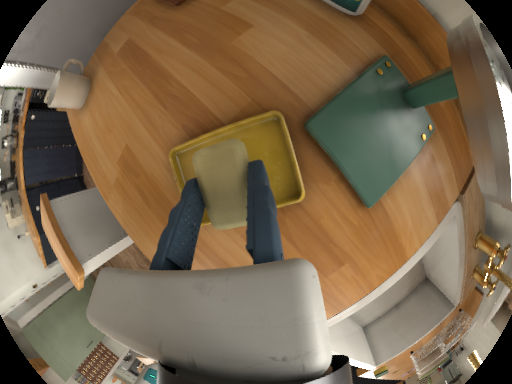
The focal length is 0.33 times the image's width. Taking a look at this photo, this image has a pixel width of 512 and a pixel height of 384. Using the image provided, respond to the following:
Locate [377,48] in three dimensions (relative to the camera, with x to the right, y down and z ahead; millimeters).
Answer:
(171, -202, 135)

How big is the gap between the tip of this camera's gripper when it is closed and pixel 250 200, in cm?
4.5

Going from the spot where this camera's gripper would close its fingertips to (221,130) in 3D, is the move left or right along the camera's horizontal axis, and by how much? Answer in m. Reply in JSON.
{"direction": "left", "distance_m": 0.033}

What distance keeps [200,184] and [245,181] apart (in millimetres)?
36

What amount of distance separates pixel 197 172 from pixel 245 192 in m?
0.04

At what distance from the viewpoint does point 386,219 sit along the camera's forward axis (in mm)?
185

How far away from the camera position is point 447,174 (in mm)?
154

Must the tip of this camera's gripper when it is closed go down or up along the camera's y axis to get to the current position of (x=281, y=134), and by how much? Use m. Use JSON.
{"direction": "up", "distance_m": 0.047}

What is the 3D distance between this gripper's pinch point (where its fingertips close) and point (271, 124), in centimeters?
7.4

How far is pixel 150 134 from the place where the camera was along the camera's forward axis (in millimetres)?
199

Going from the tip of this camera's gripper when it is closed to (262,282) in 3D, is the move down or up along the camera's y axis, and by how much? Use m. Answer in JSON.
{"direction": "down", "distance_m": 0.043}

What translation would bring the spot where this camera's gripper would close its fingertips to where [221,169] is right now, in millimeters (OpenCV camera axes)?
(-22, -2, -12)

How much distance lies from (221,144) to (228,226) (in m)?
0.06

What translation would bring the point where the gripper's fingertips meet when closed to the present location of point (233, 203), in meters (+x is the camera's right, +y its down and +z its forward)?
(-0.013, 0.024, -0.008)

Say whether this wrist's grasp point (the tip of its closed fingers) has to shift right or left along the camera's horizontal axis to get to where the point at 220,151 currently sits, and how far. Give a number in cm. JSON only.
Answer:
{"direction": "left", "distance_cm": 2.2}

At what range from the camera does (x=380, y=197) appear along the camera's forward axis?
0.558ft

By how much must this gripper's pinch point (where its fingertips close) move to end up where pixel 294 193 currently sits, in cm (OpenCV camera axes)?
(4.7, 1.7, 5.2)

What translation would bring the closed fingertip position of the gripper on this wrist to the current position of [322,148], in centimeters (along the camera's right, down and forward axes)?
(7.7, -3.3, 3.8)

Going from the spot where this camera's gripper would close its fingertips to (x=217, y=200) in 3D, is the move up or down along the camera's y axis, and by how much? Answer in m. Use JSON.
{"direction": "down", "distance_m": 0.022}

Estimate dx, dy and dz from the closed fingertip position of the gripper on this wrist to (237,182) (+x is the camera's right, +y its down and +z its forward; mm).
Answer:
(-10, 8, -11)
